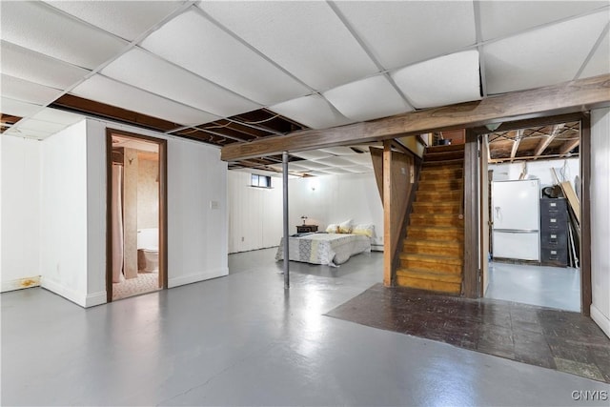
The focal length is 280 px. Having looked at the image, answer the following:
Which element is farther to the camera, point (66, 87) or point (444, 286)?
point (444, 286)

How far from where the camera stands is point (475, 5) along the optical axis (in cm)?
161

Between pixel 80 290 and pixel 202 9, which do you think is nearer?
pixel 202 9

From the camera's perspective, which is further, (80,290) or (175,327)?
(80,290)

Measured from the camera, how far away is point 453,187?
552cm

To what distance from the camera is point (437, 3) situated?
159cm

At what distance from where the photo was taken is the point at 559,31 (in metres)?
1.84

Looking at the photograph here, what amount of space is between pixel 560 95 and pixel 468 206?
5.61ft

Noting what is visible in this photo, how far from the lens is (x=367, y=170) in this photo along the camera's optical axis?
8250mm

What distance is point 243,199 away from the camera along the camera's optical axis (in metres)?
8.48

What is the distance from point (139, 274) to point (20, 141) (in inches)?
109

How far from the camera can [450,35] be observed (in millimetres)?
1894

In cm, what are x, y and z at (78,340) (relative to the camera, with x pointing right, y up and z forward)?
(-210, -127, 264)

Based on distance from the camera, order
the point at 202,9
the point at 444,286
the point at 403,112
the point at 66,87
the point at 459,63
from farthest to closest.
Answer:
the point at 444,286
the point at 403,112
the point at 66,87
the point at 459,63
the point at 202,9

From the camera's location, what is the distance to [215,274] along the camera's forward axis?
511 cm

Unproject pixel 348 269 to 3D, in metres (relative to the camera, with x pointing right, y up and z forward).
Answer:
(0.88, -1.33, 5.74)

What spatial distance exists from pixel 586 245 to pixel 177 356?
4.32 m

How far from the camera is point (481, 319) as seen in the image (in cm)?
310

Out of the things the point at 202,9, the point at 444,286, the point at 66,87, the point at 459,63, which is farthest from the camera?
the point at 444,286

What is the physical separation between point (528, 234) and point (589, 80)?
15.0ft

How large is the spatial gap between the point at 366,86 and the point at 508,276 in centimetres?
451

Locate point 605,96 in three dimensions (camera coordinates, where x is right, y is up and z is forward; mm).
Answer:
(2551, 906, 2408)

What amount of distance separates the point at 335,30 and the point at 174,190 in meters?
3.66
